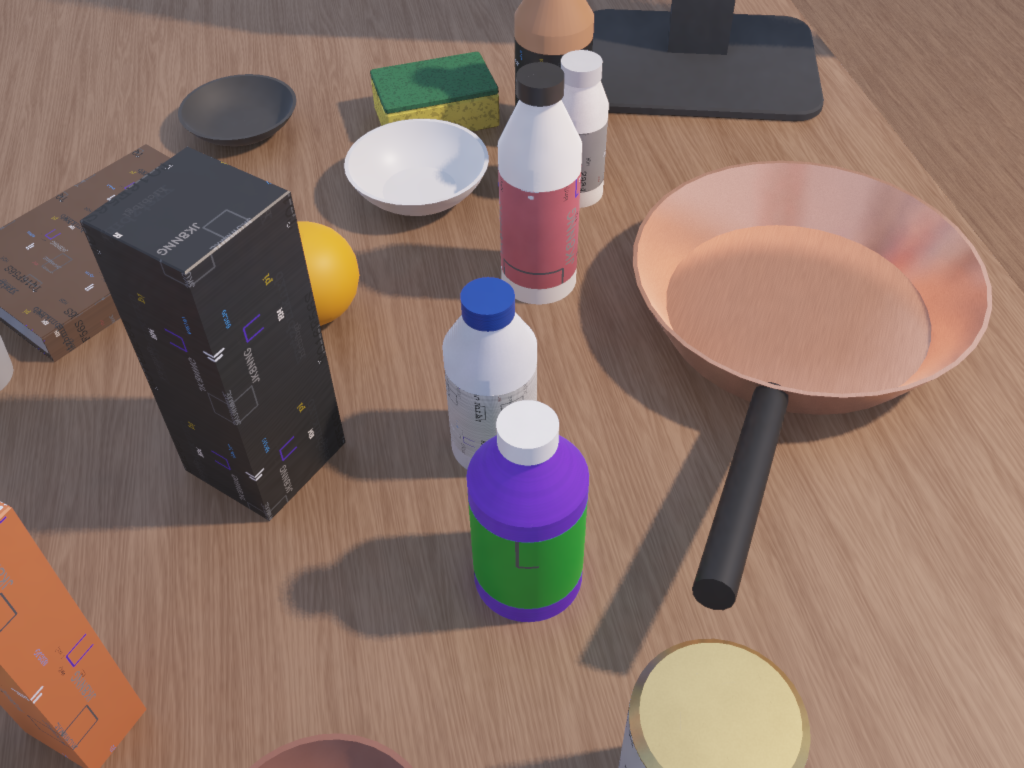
how far away is the bowl at pixel (416, 166) from the camera in this shot
~841 millimetres

Depth of the box at pixel (223, 324) from the viewer?
~499 millimetres

is the bottle at pixel (539, 189) closer than 300 millimetres to the camera
Yes or no?
No

What's the 3D distance the box at pixel (223, 324) to the bowl at pixel (416, 166)?
~379 millimetres

The sponge at pixel (438, 91) — depth?
~853 millimetres

Where along the depth axis is the point at (111, 316), counting from the camera?
~724 millimetres

Depth estimate for the point at (848, 78), please.
~929 millimetres

Between the bottle at pixel (539, 189) and the point at (140, 351), what's the distance?
~268 millimetres

